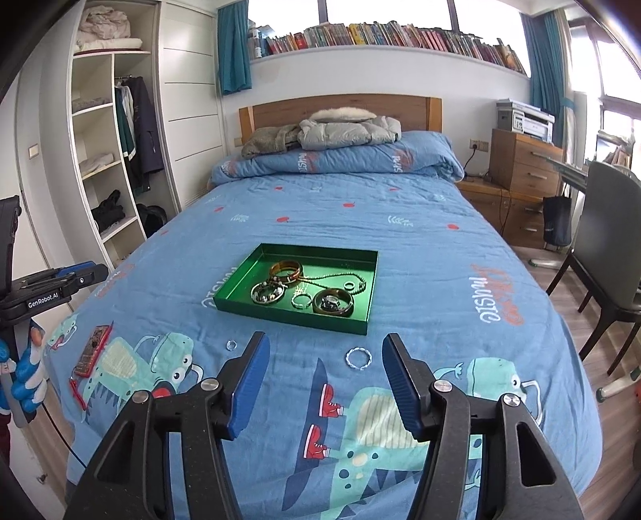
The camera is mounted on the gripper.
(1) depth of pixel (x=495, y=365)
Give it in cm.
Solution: 30.4
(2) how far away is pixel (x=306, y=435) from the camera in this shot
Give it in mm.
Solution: 266
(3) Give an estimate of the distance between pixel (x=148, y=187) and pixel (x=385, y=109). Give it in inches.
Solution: 70.3
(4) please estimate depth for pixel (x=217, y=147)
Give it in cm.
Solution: 175.9
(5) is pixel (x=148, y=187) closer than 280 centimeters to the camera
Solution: yes
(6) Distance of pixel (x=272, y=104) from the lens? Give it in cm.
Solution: 156.7
